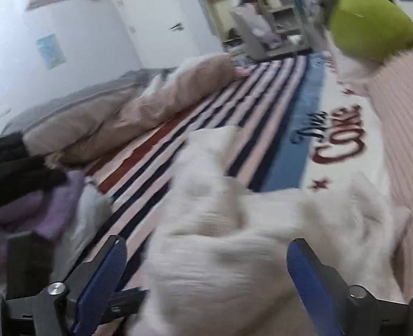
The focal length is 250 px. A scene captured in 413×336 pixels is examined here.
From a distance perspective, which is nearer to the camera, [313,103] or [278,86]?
[313,103]

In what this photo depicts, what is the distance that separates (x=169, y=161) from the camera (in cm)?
63.3

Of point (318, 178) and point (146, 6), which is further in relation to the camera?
point (146, 6)

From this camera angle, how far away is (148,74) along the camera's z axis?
39.96 inches

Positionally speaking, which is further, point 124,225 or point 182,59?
point 182,59

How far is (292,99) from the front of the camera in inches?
26.98

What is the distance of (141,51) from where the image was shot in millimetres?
3527

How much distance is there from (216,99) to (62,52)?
2.66m

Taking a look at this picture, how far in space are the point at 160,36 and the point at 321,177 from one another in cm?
358.7

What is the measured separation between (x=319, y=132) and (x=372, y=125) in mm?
120

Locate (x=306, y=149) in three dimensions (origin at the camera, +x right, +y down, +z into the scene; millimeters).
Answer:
(195, -36, 453)

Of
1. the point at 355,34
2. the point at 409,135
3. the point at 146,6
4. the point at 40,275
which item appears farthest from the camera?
the point at 146,6

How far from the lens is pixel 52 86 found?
7.791ft

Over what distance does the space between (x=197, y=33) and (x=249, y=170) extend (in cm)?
314.0

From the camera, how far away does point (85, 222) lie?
431 mm

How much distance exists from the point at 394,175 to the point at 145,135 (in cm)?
78.8

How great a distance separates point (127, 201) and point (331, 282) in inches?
20.41

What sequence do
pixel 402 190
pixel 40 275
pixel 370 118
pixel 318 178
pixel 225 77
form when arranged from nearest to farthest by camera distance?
pixel 40 275, pixel 402 190, pixel 318 178, pixel 370 118, pixel 225 77

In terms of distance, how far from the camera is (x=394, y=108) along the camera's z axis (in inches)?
13.66

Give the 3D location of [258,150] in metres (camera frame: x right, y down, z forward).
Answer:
(0.114, -0.037, 0.523)

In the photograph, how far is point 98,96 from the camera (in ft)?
2.57

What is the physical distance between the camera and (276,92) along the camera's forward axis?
0.79 meters

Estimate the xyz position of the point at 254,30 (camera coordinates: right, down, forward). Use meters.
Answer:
(0.366, -1.053, 1.649)
